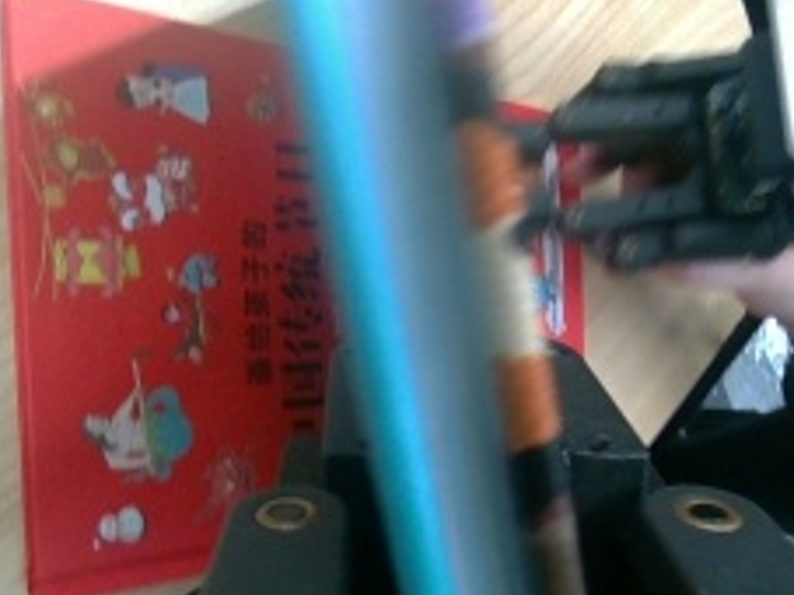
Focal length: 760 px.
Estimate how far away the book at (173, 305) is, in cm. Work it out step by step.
Actual span: about 17.2 cm
Endpoints: (159, 18), (188, 574)
Span in the image = sqrt((188 - 159)^2 + (574 - 18)^2) = 557 px
Distance = focal length * actual span / span in the image = 760 * 17.2 / 557 = 23.5 cm
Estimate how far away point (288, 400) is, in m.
0.26
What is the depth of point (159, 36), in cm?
23.2
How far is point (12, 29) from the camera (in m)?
0.21
